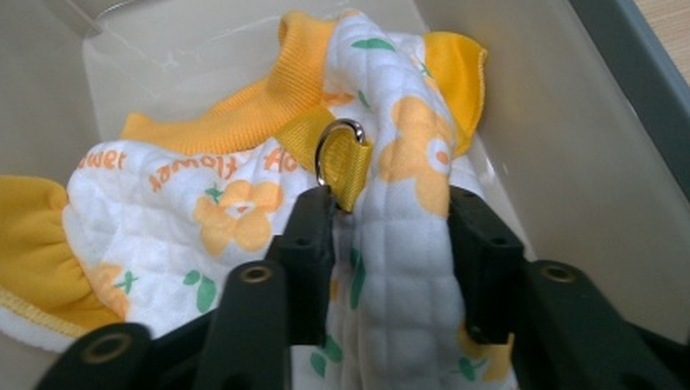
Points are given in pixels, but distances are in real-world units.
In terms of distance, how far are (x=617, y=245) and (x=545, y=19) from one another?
2.98 inches

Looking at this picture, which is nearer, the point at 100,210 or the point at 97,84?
the point at 100,210

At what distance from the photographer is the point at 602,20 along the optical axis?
9.7cm

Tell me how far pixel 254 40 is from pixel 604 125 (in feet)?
0.535

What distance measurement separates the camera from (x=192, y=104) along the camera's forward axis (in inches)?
7.22

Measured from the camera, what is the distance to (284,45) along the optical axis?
13.4 centimetres

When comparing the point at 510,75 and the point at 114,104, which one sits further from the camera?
the point at 114,104

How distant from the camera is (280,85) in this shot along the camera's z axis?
0.446 feet

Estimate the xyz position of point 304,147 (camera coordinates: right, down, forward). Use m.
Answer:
(-0.012, -0.014, 0.106)

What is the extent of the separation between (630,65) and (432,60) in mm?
76

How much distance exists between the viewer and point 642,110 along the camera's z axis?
0.094 metres

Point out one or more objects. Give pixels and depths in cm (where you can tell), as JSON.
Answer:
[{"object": "metal ring", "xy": [342, 134]}, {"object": "small quilted garment", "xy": [237, 212], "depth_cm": 10.7}]

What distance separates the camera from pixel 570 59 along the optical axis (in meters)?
0.109

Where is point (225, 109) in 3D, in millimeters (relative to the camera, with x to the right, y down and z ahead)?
(-51, -37, 155)

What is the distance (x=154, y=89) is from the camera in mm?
185

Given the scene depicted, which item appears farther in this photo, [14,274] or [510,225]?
[510,225]

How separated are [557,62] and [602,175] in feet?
0.126

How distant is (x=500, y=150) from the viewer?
0.523ft
